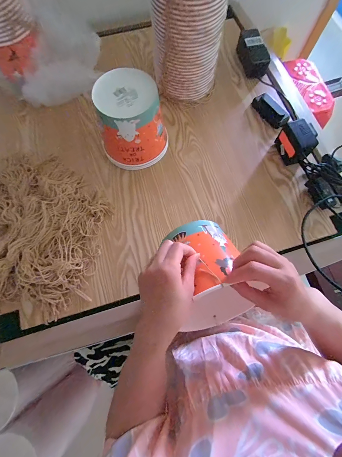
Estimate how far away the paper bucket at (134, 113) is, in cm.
49.2
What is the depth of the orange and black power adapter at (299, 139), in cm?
51.5
